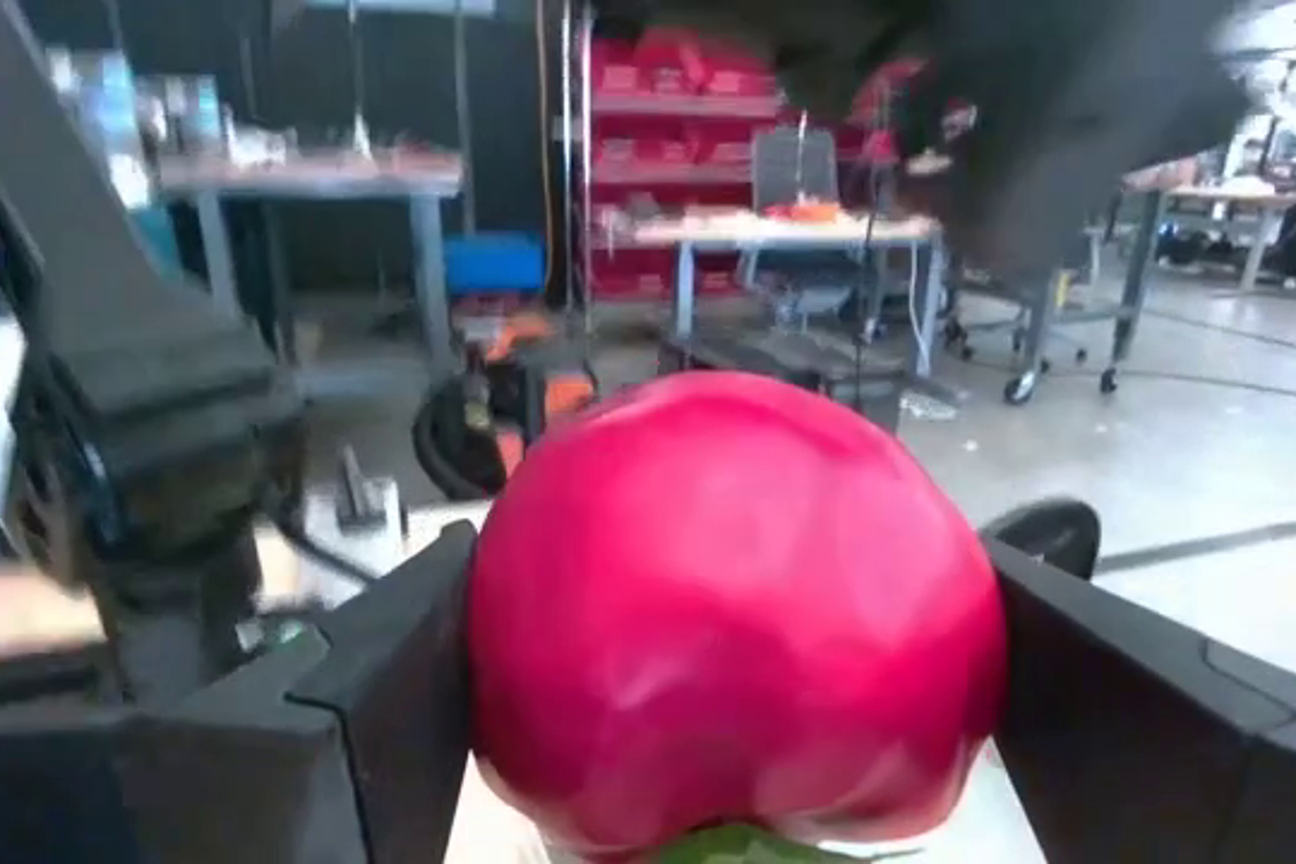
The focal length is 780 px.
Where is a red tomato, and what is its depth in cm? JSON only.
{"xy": [738, 637], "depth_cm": 7.3}
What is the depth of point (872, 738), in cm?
7.4
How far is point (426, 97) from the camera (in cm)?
389.2
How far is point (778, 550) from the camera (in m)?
0.08
